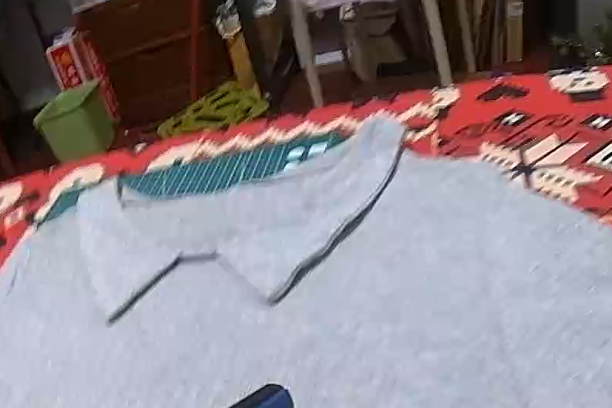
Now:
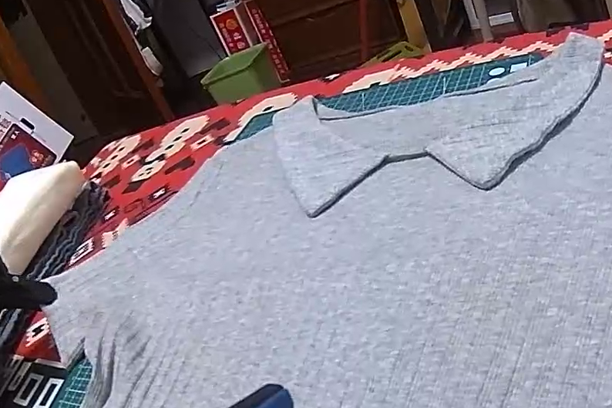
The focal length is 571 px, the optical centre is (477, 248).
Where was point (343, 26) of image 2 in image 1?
[174, 64]
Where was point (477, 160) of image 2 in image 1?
[264, 268]
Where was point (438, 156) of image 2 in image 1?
[228, 260]
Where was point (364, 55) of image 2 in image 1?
[192, 95]
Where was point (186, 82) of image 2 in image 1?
[22, 117]
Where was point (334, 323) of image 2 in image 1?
out of view
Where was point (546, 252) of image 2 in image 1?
[326, 383]
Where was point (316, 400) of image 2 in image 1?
out of view
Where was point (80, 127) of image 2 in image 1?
out of view
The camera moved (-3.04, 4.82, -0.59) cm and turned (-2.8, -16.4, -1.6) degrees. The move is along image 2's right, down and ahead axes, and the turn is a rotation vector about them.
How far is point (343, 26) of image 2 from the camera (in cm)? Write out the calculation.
In image 1: (174, 64)
Lens distortion: too large to triangulate
Estimated depth: about 186.5 cm
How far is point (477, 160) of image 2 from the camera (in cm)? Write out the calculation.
In image 1: (264, 268)
Lens distortion: too large to triangulate
Estimated depth: about 34.8 cm
